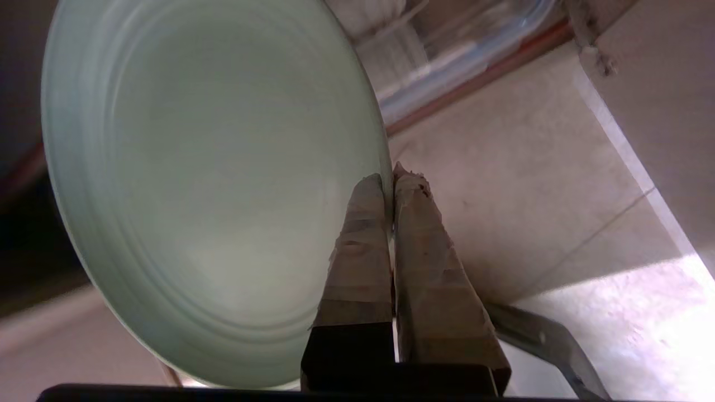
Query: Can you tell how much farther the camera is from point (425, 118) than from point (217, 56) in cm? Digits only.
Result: 37.5
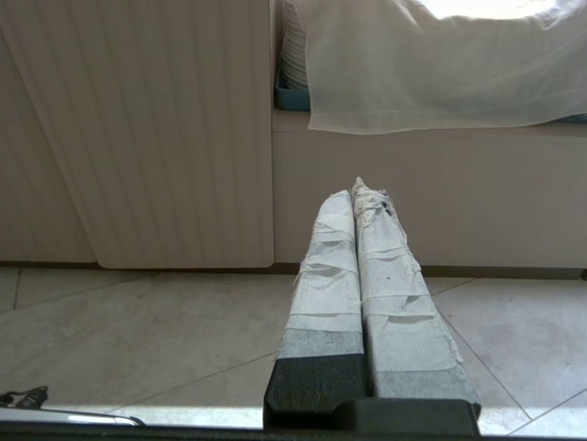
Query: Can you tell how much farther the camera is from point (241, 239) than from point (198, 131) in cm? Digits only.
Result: 17.7
